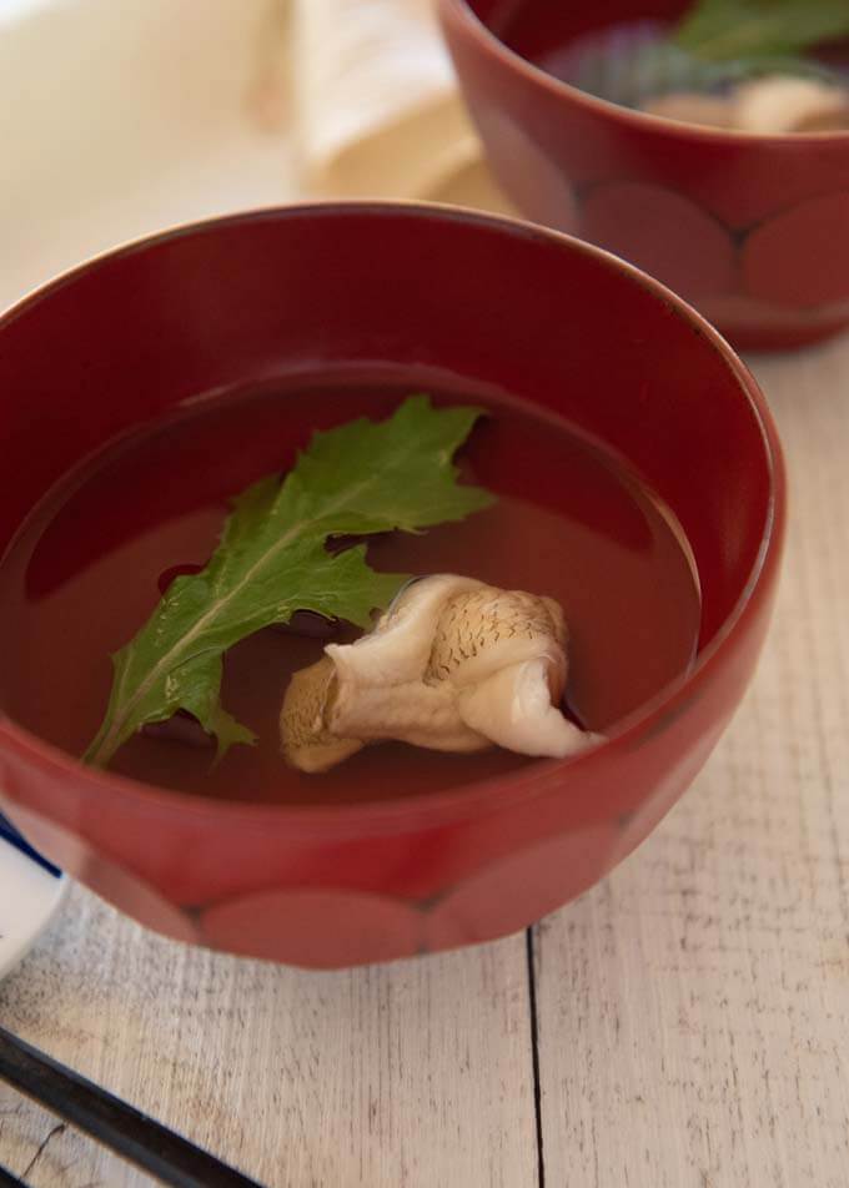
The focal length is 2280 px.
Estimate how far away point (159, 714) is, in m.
0.314
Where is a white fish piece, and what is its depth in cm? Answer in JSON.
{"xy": [438, 679], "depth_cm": 32.1}
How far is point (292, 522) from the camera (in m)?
0.343
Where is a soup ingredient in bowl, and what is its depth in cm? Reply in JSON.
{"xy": [291, 564], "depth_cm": 33.3}
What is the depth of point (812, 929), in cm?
33.5
